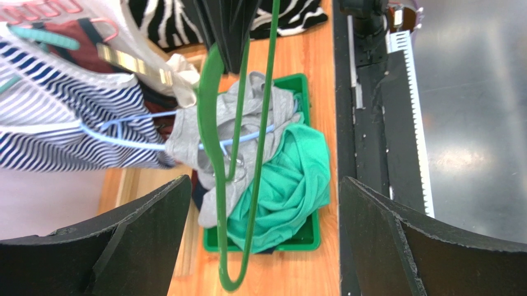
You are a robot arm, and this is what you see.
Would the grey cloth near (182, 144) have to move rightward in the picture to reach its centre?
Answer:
yes
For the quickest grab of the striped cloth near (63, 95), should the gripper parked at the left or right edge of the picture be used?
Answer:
left
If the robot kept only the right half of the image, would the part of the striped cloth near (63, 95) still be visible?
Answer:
no
